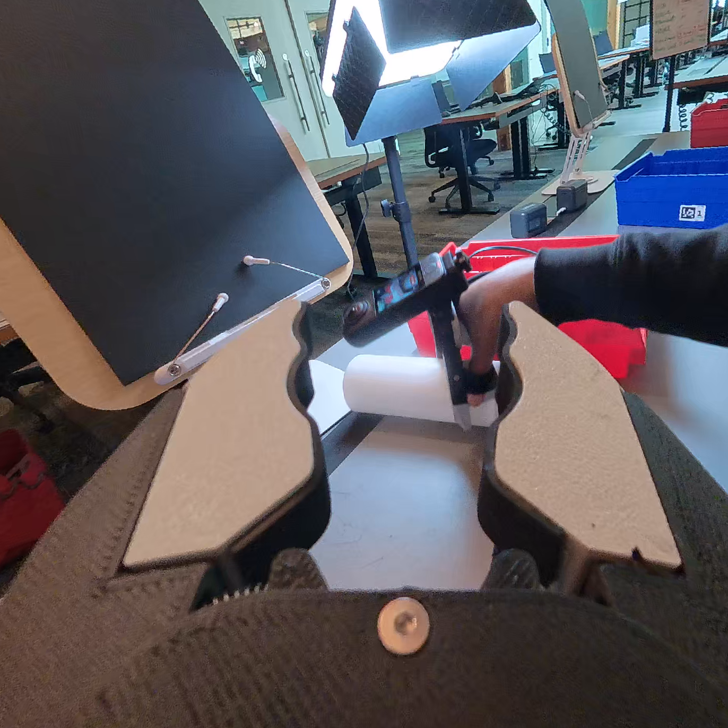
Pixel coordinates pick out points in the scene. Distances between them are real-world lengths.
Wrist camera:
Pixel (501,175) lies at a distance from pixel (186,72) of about 4.292 m.
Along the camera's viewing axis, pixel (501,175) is 4.101 m out.
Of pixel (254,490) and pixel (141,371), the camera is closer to pixel (254,490).
